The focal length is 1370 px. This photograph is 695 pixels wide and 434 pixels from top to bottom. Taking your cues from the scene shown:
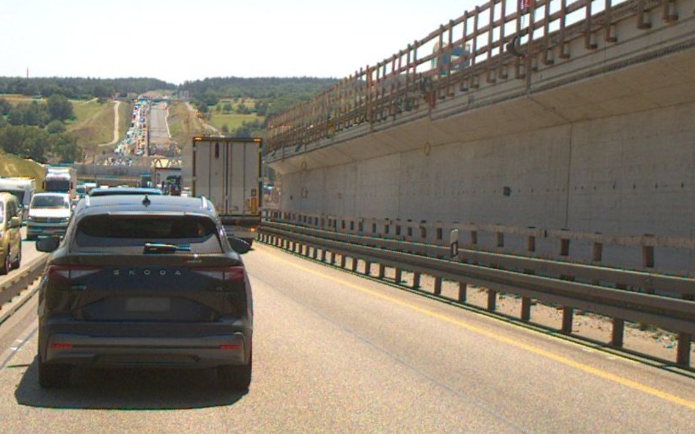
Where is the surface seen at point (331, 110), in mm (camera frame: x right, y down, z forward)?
(-709, -4463, 60415)

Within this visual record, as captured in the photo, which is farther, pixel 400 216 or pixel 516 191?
pixel 400 216

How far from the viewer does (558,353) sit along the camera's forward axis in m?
15.6

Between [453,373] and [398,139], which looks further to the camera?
[398,139]

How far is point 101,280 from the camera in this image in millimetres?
10524

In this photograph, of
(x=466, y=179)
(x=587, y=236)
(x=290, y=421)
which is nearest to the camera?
(x=290, y=421)

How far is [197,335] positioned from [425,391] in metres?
2.36

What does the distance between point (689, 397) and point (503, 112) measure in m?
22.0

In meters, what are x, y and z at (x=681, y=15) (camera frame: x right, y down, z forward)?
(5.19, -3.01, 22.31)

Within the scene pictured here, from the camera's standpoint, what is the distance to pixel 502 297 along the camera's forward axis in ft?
83.6

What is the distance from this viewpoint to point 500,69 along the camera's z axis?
3231 centimetres

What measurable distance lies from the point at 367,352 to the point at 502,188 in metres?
21.6

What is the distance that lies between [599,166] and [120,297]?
20.2 meters

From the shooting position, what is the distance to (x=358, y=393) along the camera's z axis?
11598 millimetres

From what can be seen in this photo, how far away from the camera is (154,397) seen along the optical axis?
10932mm

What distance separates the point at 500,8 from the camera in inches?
1267

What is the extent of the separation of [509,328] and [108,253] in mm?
9323

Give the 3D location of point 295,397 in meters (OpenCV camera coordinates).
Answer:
(-0.43, 1.40, 11.24)

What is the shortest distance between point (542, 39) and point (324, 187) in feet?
135

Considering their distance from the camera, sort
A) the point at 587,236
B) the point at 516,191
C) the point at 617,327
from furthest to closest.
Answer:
the point at 516,191 > the point at 587,236 > the point at 617,327

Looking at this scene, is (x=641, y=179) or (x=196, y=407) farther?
(x=641, y=179)

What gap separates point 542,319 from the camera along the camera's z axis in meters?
20.6

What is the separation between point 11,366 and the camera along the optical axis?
42.3 feet
